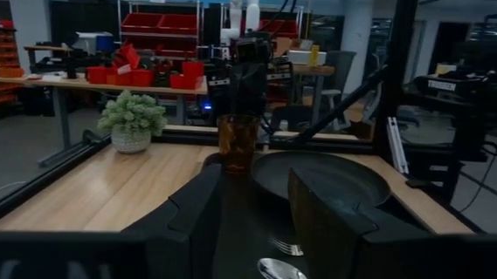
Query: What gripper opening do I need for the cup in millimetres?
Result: 78 mm.
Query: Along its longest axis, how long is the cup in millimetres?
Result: 125 mm.
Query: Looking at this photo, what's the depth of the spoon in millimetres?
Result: 341 mm.
